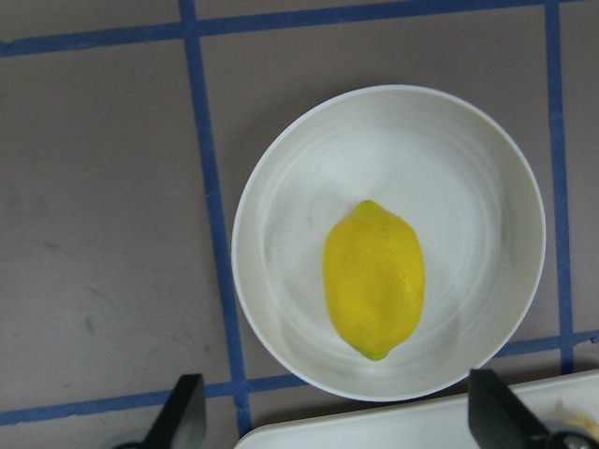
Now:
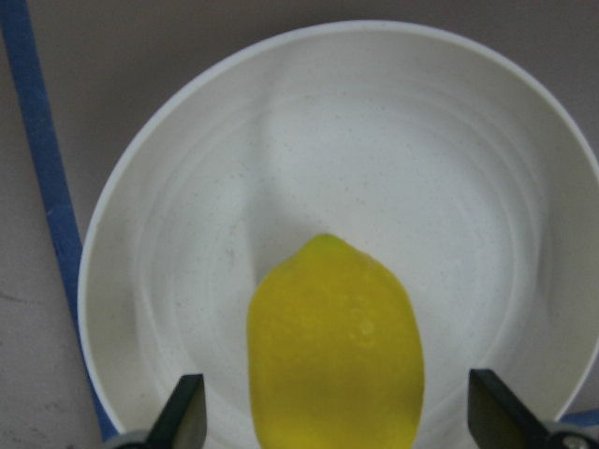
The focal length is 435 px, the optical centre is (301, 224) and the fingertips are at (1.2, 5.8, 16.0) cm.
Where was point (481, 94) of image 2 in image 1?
[456, 123]
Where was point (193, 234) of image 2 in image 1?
[288, 207]
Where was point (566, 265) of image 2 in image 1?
[518, 226]
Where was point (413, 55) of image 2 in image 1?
[416, 103]
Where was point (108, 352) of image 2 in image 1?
[244, 274]
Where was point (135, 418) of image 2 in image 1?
[259, 321]
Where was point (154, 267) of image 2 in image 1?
[266, 227]
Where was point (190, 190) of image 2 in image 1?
[288, 181]
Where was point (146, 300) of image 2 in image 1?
[261, 247]
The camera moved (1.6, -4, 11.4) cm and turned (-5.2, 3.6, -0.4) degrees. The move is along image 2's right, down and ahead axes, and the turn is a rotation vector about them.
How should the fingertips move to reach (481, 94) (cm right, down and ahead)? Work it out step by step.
Match in image 1: (456, 123)
Lens distortion: small
With the camera's turn undone = (456, 123) rotated by (5.2, -3.6, 0.4) degrees = (430, 84)
Disparity in x = 430 - 481 = -51 px
Pixels from centre = 430 - 301 = 129 px
Depth = (focal length · move right - pixels from centre · move ahead) / disparity = (435 · 1.6 - 129 · 11.4) / (-51) = (696 - 1470.6) / (-51) = -774.6 / (-51) = 15.2 cm
Right of the camera = (x - centre x) · depth / focal length = (481 - 301) · 15.2 / 435 = 6.3 cm
Down from the camera = (y - centre y) · depth / focal length = (94 - 224) · 15.2 / 435 = -4.5 cm
Offset = (right, down, depth) - fingertips = (6.3, -4.5, 15.2) - (1.2, 5.8, 16.0) = (5.1, -10.3, -0.8) cm
Between the fingers? no
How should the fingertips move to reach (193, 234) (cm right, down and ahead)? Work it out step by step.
Match in image 1: (288, 207)
Lens distortion: small
With the camera's turn undone = (288, 207) rotated by (5.2, -3.6, 0.4) degrees = (261, 167)
Disparity in x = 261 - 193 = 68 px
Pixels from centre = 261 - 301 = -40 px
Depth = (focal length · move right - pixels from centre · move ahead) / disparity = (435 · 1.6 - (-40) · 11.4) / 68 = (696 - (-456)) / 68 = 1152 / 68 = 16.9 cm
Right of the camera = (x - centre x) · depth / focal length = (193 - 301) · 16.9 / 435 = -4.2 cm
Down from the camera = (y - centre y) · depth / focal length = (234 - 224) · 16.9 / 435 = 0.4 cm
Offset = (right, down, depth) - fingertips = (-4.2, 0.4, 16.9) - (1.2, 5.8, 16.0) = (-5.4, -5.4, 0.9) cm
Between the fingers? no
